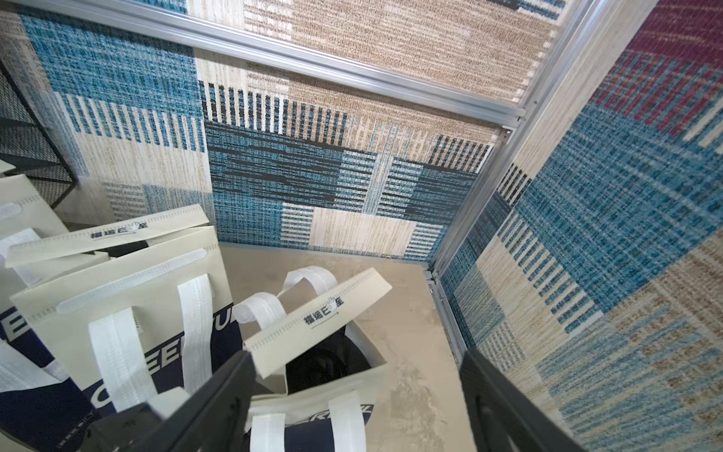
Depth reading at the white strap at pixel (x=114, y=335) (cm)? 18.8 cm
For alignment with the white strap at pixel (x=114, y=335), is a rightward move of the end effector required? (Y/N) N
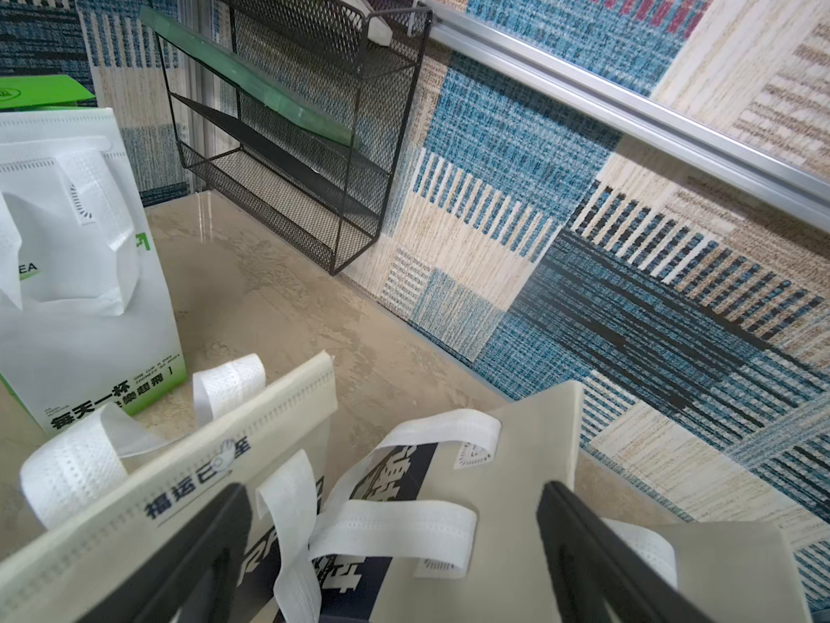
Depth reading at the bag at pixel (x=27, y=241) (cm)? 22.6 cm
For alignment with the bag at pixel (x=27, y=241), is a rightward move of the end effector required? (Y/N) N
